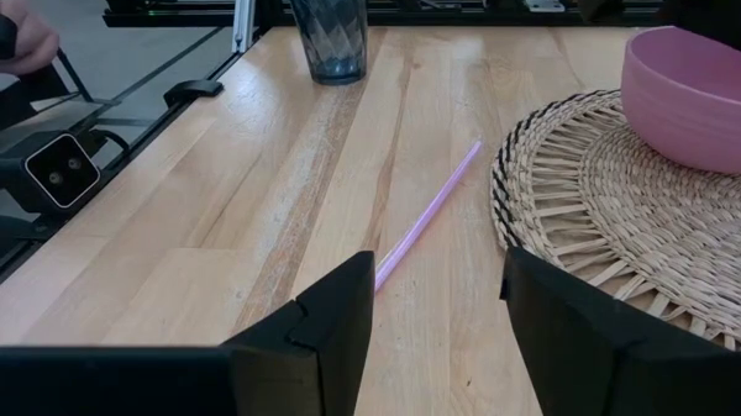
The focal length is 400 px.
Question for the scene: gripper goes 10 inches ahead in its facing direction — is the pink straw located at (429,214) still beyond it?
no
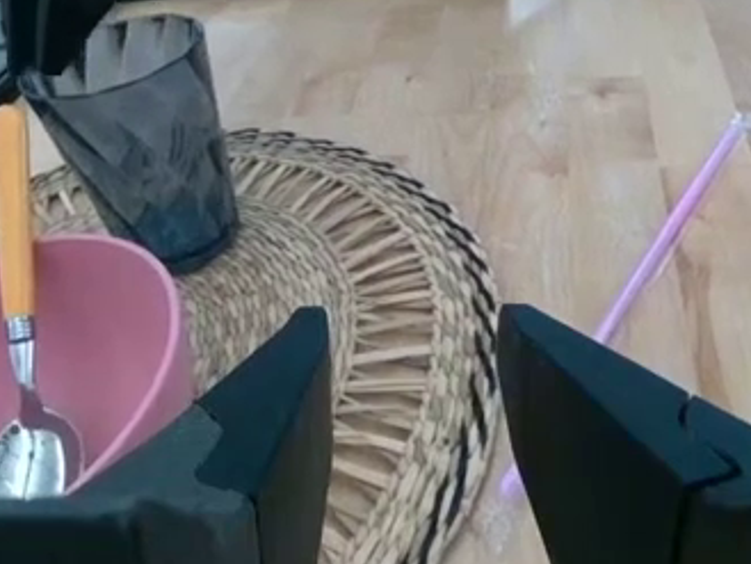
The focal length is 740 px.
Question for the scene: gripper goes 14 inches ahead in its facing direction — is the orange handle still beyond it?
no
